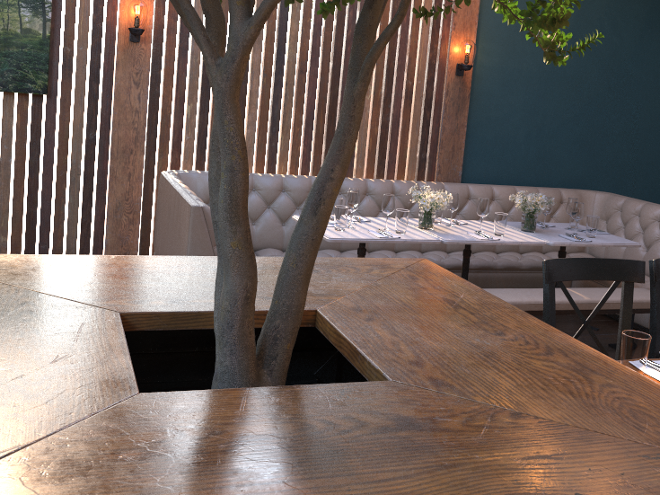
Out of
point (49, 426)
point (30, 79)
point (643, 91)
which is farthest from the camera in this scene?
point (643, 91)

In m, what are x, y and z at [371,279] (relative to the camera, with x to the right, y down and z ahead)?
(0.13, 0.10, 2.57)

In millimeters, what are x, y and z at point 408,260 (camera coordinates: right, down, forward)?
(285, 48, 2902)

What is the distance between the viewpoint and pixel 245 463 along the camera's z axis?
1.31 meters

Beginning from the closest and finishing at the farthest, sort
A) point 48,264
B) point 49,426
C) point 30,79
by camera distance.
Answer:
point 49,426 < point 48,264 < point 30,79

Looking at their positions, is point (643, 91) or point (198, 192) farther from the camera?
point (643, 91)

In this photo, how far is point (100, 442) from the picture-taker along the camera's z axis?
4.39 ft

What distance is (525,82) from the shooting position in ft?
23.2

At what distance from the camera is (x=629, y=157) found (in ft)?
25.0

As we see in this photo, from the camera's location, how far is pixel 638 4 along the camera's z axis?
7.29 meters

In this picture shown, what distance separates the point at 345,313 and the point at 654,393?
31.6 inches

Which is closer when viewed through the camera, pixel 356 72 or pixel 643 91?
pixel 356 72

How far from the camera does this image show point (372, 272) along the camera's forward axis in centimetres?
267

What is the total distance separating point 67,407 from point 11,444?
0.51ft

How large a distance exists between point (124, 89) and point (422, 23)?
252 centimetres

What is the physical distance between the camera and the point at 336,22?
6356mm

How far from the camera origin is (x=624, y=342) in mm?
2604

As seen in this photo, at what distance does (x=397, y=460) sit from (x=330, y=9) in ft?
6.24

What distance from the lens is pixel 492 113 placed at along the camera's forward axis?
7038 mm

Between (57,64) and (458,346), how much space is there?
471cm

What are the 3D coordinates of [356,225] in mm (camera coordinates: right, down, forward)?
(179, -149, 5429)

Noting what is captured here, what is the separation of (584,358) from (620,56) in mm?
6158
